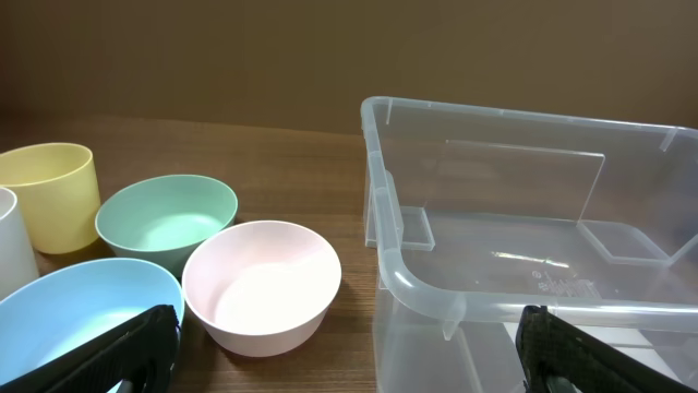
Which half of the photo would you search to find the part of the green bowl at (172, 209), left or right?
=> Left.
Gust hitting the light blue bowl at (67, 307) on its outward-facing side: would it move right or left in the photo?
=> Right.
